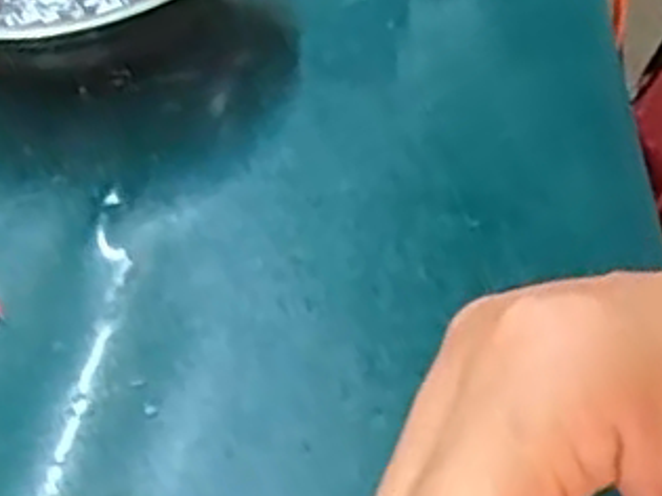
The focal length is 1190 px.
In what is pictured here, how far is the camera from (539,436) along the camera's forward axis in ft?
0.602

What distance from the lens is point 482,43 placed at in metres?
0.416

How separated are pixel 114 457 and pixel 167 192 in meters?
0.099

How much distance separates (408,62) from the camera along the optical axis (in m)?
0.409

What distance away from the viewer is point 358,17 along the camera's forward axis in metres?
0.431

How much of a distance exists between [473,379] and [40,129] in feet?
0.780

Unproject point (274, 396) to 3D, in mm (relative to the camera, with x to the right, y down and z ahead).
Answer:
(-14, 38, 304)

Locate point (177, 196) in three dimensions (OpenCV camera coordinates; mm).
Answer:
(-46, -16, 361)

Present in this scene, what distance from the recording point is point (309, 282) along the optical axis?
0.330 metres

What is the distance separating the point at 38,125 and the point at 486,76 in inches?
5.92

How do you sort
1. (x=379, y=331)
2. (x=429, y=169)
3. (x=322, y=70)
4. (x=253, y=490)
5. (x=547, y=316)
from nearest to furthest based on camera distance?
(x=547, y=316) < (x=253, y=490) < (x=379, y=331) < (x=429, y=169) < (x=322, y=70)

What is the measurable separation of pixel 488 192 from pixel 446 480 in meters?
0.177

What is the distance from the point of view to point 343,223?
347 millimetres

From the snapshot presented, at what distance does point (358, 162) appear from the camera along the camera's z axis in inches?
14.42

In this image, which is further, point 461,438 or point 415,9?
point 415,9

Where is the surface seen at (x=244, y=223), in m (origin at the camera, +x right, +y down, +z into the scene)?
(-0.025, -0.007, 0.351)

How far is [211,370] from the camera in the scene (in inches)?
12.26

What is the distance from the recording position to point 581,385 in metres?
0.183

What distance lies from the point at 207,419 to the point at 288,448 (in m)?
0.023

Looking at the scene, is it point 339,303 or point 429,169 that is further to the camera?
point 429,169

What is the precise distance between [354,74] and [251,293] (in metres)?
0.111

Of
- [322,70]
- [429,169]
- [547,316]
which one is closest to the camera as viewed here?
[547,316]

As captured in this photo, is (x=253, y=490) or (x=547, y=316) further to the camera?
(x=253, y=490)
